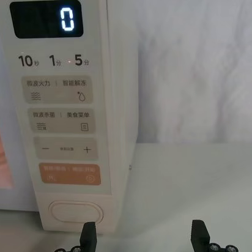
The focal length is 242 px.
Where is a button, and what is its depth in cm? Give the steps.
Pixel: (76, 213)
Edges: (50, 211), (102, 211)
Span in the image = 102 − 50 = 52 px
Actual span ≈ 5.5 cm
Distance from the camera = focal length × actual span ÷ span in the image = 242 × 5.5 ÷ 52 = 25.6 cm
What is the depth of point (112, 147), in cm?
21.3
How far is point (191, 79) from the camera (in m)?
0.51
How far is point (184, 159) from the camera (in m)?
0.43
